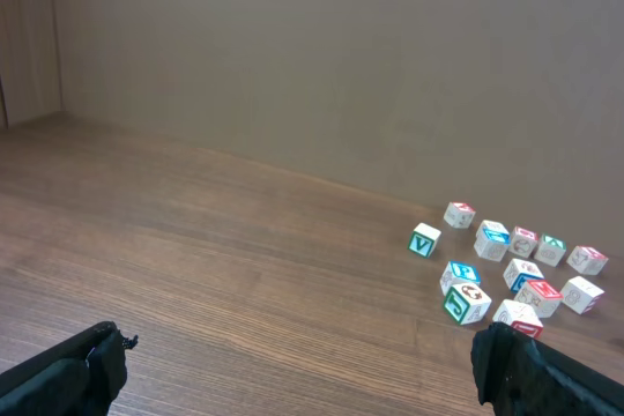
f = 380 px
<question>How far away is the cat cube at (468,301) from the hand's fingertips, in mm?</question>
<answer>The gap between the jaw tips and the cat cube at (468,301) is about 322 millimeters.</answer>
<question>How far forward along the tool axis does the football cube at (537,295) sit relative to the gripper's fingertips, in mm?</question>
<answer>Along the gripper's pointing direction, the football cube at (537,295) lies ahead of the fingertips by 256 millimeters.</answer>
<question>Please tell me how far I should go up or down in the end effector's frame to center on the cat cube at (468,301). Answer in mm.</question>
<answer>In the gripper's own frame, the vertical correction needed to align with the cat cube at (468,301) is 172 millimeters down.</answer>
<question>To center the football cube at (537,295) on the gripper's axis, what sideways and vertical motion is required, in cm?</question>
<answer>To line the gripper up with the football cube at (537,295) in its own frame, it should move 25.6 centimeters right and 19.4 centimeters down.</answer>
